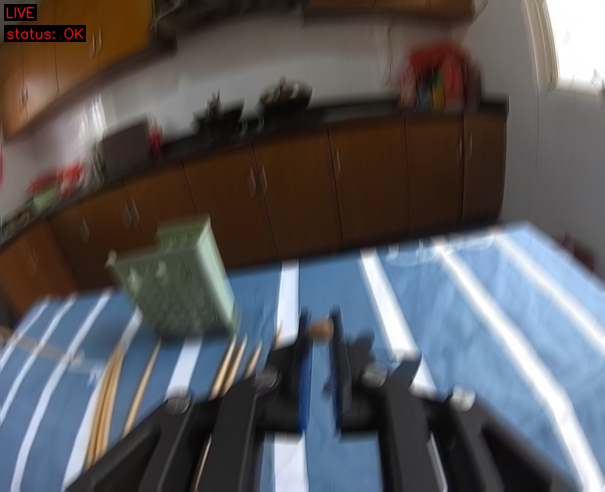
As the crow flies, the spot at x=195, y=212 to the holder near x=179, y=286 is 1215 millimeters.
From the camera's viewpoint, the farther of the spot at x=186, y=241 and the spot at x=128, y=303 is the spot at x=128, y=303.
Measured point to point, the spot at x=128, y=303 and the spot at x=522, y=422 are 597 millimeters apart.
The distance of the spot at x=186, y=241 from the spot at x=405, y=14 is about 1961 millimeters.
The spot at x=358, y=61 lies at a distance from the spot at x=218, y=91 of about 958 millimeters.
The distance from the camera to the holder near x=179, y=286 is 300 millimeters.
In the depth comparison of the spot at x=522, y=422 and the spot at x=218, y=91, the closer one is the spot at x=522, y=422.
